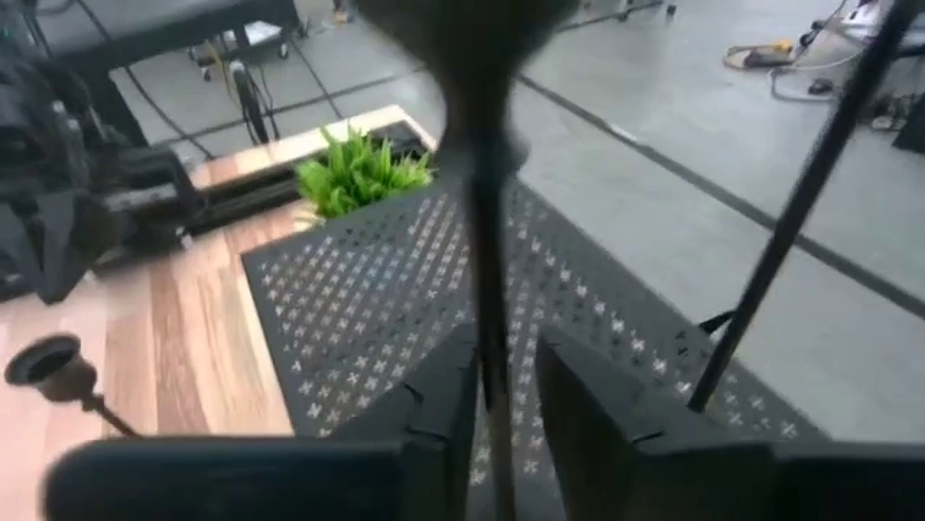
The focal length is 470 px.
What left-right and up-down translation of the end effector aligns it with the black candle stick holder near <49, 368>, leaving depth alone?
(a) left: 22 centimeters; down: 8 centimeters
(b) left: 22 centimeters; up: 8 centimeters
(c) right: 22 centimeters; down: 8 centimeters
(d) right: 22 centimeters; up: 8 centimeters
a

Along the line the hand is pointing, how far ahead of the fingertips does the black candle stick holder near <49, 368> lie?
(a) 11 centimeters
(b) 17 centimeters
a

